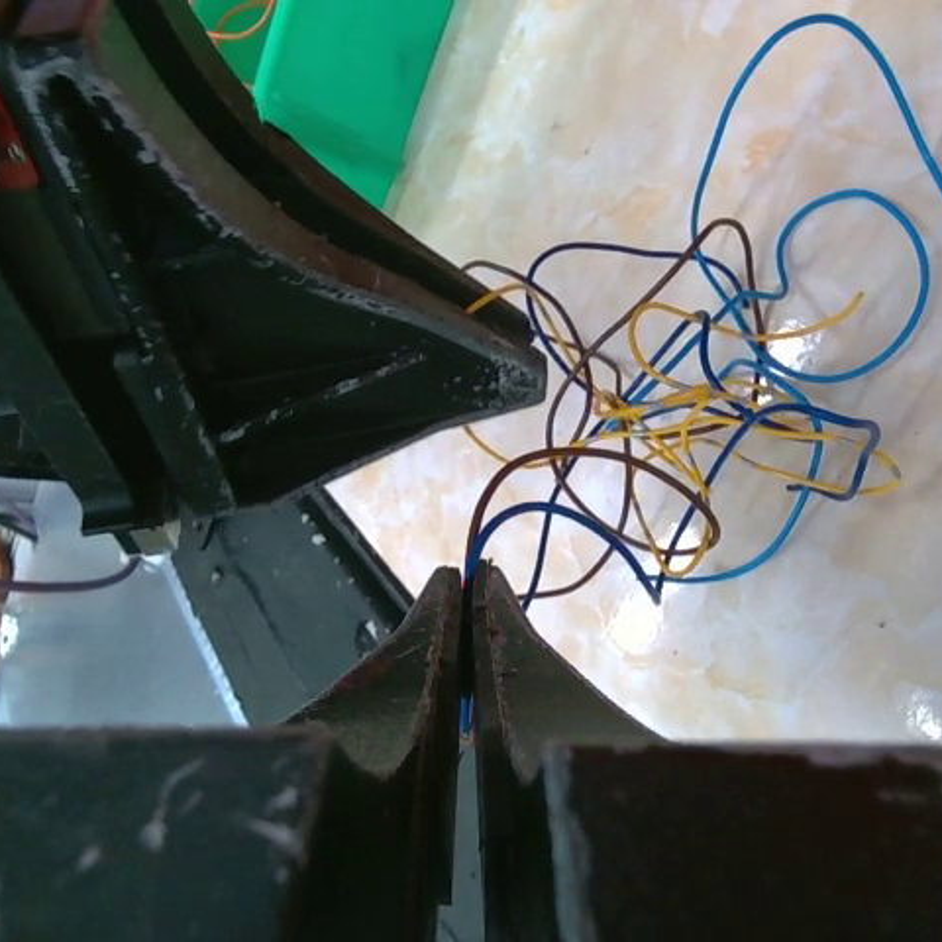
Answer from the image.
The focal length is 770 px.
<question>gripper to the green compartment tray at <336, 69>: go left or go right?</question>
<answer>The green compartment tray at <336, 69>? left.</answer>
<question>Moving forward 46 centimetres along where it's aimed, does the hand stay short of the green compartment tray at <336, 69>? Answer yes or no.</question>
<answer>No</answer>
